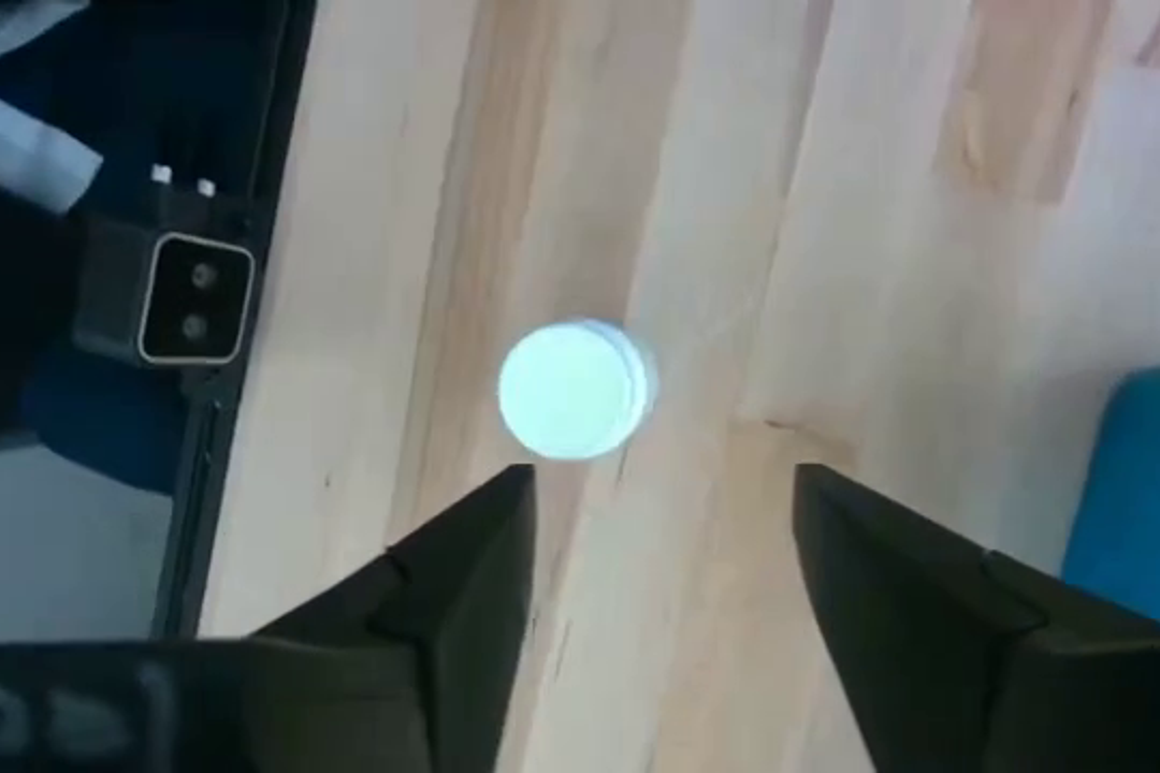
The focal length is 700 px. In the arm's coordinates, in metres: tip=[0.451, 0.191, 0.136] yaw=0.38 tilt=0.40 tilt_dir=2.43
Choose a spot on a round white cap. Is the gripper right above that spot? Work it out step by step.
Round white cap: pixel (578, 378)
Where the gripper would land: (722, 434)
Error right in the image ≈ -0.034 m
Error up in the image ≈ 0.020 m
Image right, in the arm's axes = (cos(yaw), sin(yaw)) = (cos(0.38), sin(0.38)) = (0.929, 0.371)
Image up, in the arm's axes = (-sin(yaw), cos(yaw)) = (-0.371, 0.929)
Move = error right × image right + error up × image up = -0.034 × (0.929, 0.371) + 0.020 × (-0.371, 0.929) = (-0.039, 0.006) m
New position = tip + move = (0.451, 0.191) + (-0.039, 0.006) = (0.412, 0.197) m
Distance to move = √((-0.039)² + 0.006²) = 0.039 m
Lined up (within 0.02 m)? 0.039 ≥ 0.02, so no
